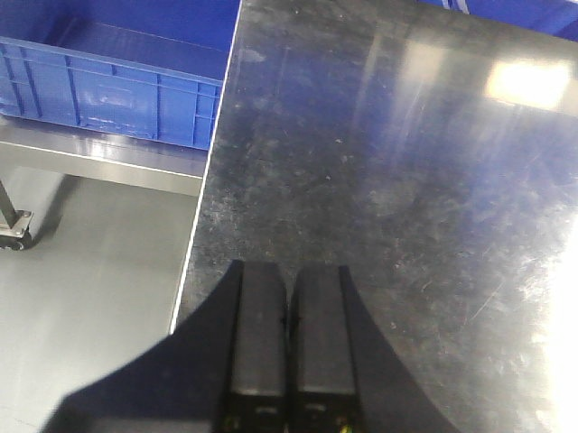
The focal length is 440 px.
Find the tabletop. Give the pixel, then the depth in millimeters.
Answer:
[388, 179], 315 millimeters

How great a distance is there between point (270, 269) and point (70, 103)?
74.1 cm

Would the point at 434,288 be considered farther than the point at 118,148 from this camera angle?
No

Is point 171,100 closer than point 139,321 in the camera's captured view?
Yes

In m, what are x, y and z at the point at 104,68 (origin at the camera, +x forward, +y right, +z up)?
(0.669, -0.266, 0.193)

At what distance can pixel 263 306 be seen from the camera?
0.314 ft

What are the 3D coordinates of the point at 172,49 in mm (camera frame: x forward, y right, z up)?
(1005, -248, 333)

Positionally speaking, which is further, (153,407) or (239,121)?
(239,121)

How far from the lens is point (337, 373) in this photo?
0.078 metres

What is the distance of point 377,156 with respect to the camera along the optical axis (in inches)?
12.86

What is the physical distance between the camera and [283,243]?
0.270m

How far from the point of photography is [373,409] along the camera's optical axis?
67 millimetres

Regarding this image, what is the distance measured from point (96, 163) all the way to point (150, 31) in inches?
15.78

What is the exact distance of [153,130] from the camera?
789 mm

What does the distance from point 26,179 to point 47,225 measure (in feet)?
0.533

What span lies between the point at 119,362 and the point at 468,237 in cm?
88.5

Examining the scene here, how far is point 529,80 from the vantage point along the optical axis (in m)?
0.445

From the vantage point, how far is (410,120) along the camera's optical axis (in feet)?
1.182
